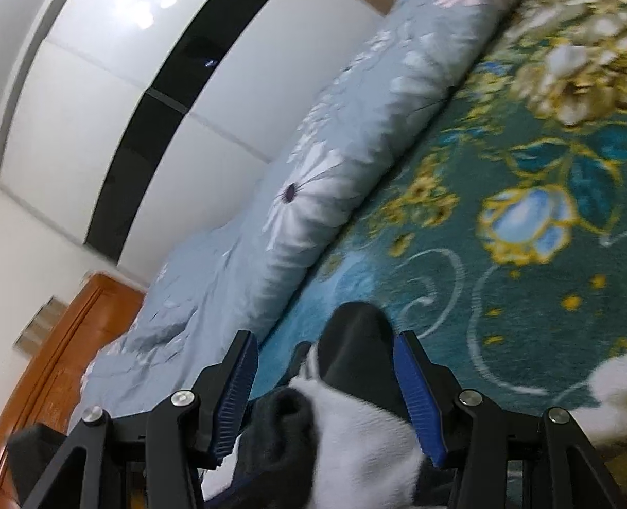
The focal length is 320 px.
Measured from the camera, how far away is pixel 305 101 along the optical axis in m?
1.481

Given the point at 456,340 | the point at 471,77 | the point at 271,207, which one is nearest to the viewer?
the point at 456,340

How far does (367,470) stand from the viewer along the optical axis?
0.132 meters

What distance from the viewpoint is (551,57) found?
0.651 feet

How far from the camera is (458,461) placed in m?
0.061

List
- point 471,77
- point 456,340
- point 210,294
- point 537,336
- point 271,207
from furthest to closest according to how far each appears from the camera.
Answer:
point 210,294, point 271,207, point 471,77, point 456,340, point 537,336

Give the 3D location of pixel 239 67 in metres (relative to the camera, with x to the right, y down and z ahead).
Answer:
(-0.379, -0.944, 1.367)

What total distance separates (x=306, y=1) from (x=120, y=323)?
72.70 inches

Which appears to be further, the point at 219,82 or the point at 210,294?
the point at 219,82

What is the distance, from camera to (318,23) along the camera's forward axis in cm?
130.1

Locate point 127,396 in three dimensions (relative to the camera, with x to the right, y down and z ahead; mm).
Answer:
(-521, 391, 709)

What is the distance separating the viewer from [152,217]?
1651mm

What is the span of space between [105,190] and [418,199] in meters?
1.843

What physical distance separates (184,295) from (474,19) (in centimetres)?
106.5

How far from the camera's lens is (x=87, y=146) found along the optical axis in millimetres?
1412

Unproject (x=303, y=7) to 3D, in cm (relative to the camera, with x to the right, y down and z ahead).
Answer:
(-6.3, -125.9, 125.6)

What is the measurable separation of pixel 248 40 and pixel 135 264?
57.22 inches

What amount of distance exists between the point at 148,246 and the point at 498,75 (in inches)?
74.33

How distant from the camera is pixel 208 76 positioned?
1369mm

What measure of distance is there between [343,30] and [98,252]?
6.409ft

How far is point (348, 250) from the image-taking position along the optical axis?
40.1 centimetres

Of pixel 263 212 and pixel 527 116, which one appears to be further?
pixel 263 212
